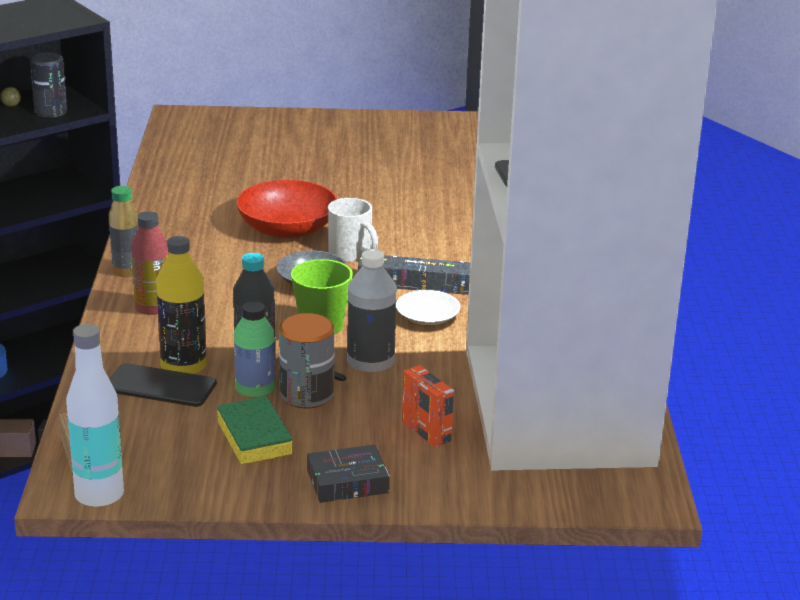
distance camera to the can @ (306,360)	212 cm
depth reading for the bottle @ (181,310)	217 cm
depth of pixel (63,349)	364 cm
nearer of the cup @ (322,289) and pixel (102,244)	The cup @ (322,289)
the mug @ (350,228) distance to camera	250 cm
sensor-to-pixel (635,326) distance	195 cm
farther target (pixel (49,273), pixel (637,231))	Pixel (49,273)
